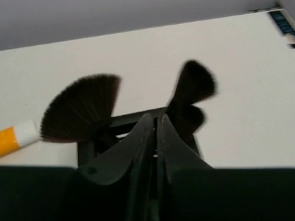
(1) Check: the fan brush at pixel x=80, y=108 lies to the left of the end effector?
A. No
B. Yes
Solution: B
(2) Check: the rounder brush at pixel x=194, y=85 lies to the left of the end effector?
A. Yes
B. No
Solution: B
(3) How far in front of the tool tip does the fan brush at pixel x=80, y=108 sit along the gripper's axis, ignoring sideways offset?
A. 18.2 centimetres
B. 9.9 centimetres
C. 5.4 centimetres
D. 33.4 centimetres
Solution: C
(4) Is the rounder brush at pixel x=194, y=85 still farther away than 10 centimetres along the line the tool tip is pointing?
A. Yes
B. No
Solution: B
